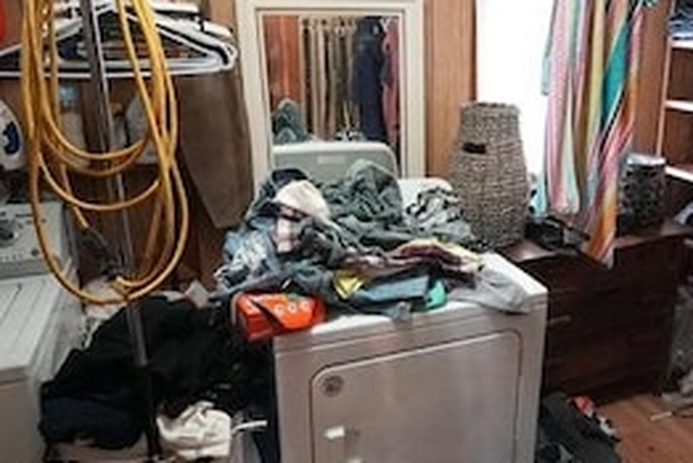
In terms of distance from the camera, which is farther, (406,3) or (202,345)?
(406,3)

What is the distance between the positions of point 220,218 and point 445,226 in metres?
0.77

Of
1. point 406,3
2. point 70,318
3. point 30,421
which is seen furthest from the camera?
point 406,3

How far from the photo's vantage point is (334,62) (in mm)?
2224

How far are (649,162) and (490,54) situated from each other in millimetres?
832

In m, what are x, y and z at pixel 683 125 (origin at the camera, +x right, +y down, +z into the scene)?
(1.67, -0.52, 2.73)

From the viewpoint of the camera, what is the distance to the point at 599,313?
2376 millimetres

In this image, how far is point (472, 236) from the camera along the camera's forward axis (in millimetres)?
1977

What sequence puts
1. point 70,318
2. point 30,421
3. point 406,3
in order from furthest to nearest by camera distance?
point 406,3, point 70,318, point 30,421

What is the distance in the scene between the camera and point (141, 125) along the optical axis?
6.51 feet

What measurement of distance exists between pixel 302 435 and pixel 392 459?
0.89ft

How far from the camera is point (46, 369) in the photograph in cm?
159

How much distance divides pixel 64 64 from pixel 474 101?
1401 mm

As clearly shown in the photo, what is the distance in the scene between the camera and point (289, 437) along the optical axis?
1581mm

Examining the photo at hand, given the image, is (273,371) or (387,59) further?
(387,59)

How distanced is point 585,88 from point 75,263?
186 centimetres

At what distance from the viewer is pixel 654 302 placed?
8.02 feet

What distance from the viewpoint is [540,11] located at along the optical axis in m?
2.36

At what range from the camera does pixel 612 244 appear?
2.27 m

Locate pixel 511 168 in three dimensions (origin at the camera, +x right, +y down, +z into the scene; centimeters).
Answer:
(63, -24, 217)

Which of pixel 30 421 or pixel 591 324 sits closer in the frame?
pixel 30 421

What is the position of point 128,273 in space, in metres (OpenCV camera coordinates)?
(-0.45, 0.08, 1.41)

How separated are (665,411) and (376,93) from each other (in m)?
1.82
